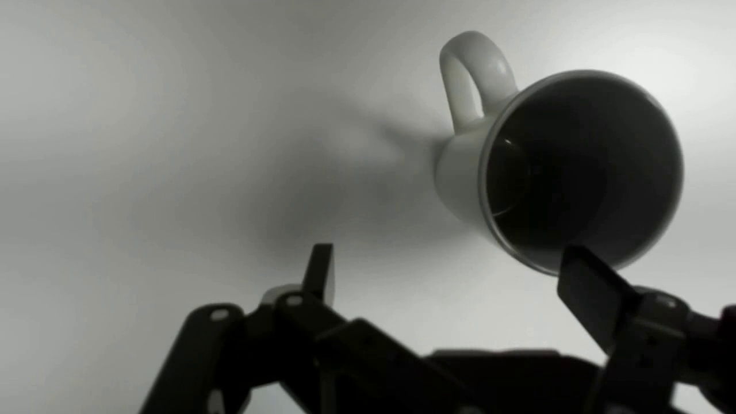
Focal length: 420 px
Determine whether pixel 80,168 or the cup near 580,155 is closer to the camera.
The cup near 580,155.

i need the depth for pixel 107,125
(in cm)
Approximately 27.3 cm.

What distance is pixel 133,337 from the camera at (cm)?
Around 28.8 cm.

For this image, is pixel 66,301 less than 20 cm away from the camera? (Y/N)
N

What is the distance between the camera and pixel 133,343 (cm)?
Close to 28.8 cm.

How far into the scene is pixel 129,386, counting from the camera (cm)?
Close to 29.1 cm.

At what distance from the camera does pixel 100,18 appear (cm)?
26.6 cm.

